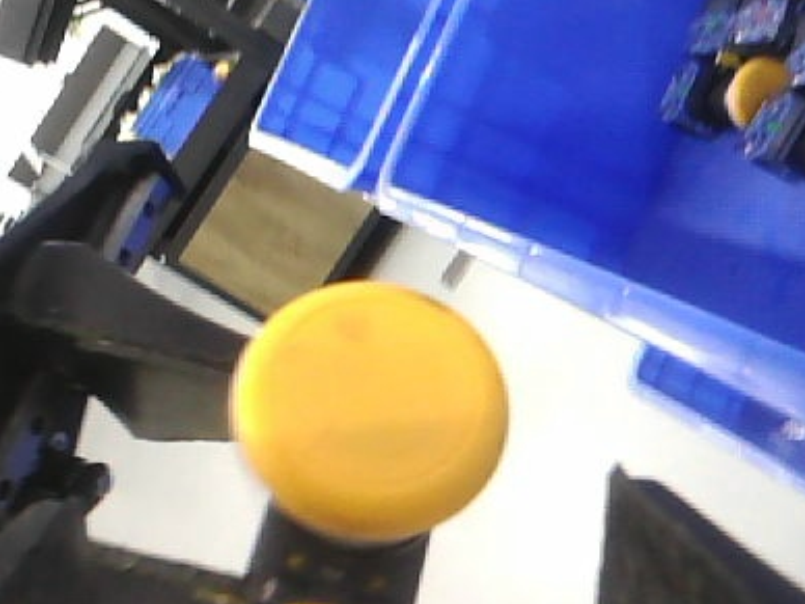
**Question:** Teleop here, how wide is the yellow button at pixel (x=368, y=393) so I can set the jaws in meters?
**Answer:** 0.035

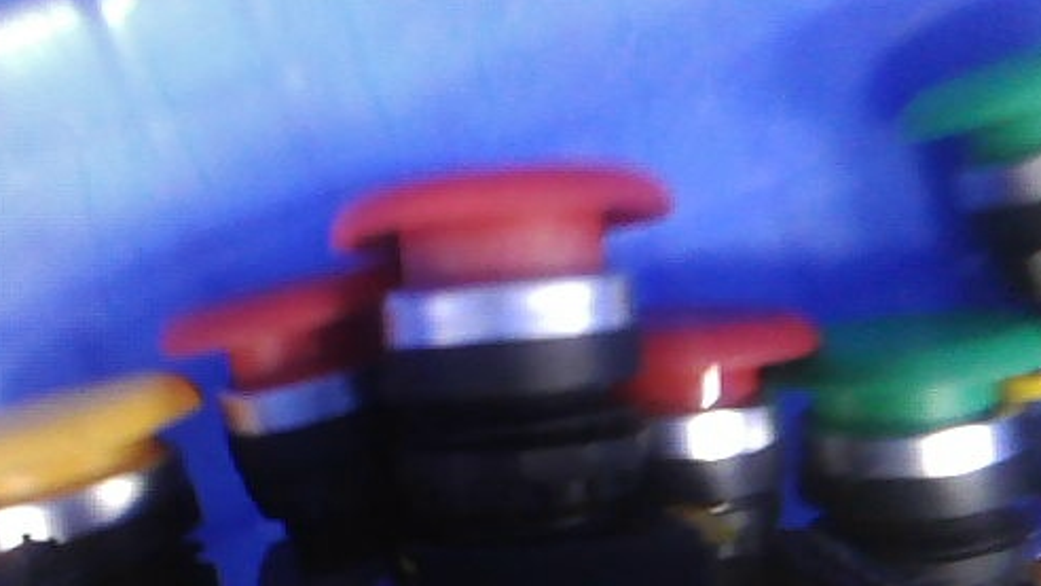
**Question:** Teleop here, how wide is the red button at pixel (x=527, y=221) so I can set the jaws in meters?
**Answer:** 0.011

